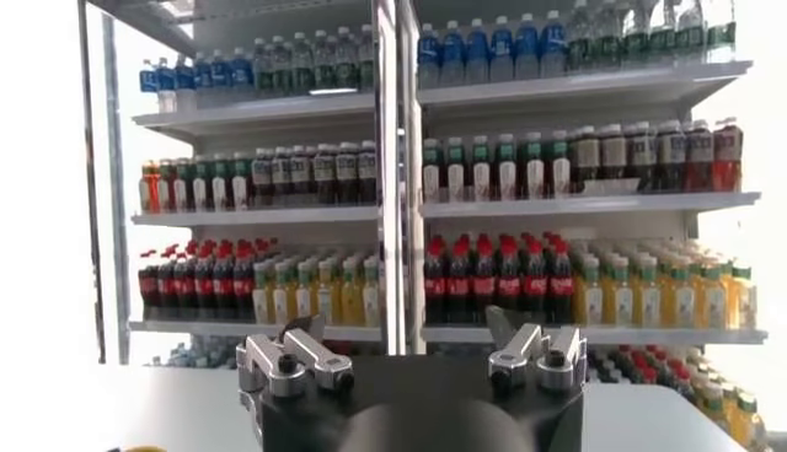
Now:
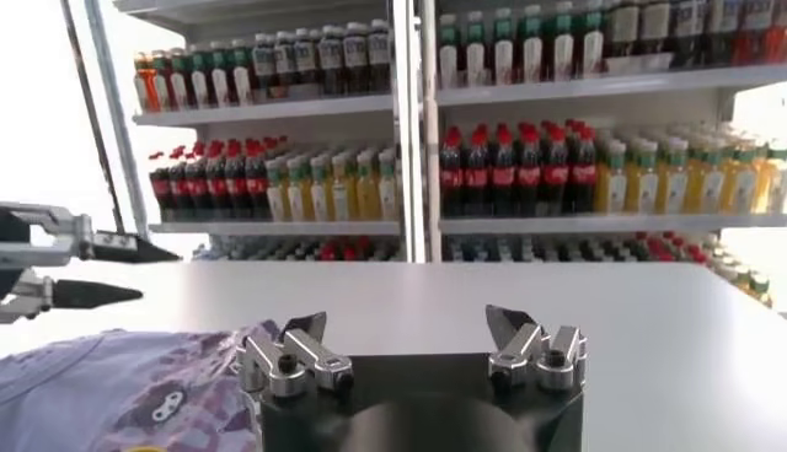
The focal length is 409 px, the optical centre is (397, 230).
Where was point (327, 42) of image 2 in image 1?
[321, 158]
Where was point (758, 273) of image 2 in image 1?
[744, 391]
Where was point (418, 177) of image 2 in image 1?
[402, 283]
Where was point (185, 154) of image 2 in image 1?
[176, 253]
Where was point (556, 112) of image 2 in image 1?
[531, 227]
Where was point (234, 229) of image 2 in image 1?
[216, 329]
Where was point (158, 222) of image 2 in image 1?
[139, 320]
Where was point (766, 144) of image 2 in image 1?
[729, 262]
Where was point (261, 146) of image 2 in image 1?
[252, 248]
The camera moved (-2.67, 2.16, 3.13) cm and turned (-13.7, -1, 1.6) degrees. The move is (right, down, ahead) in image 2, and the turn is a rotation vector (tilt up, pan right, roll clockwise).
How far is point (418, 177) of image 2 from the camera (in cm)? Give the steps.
Same point in image 1: (402, 283)
Lens distortion: small
With the camera's turn undone = (402, 283) rotated by (13.7, 1, -1.6) degrees = (409, 184)
Shift in x = 409 - 418 = -9 px, too small to triangulate
Estimated depth: about 105.5 cm
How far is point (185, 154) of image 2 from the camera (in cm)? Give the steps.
Same point in image 1: (176, 253)
Lens distortion: small
With the camera's turn undone = (176, 253) rotated by (13.7, 1, -1.6) degrees = (182, 161)
Shift in y = 161 - 154 = 7 px, too small to triangulate
Estimated depth: about 135.1 cm
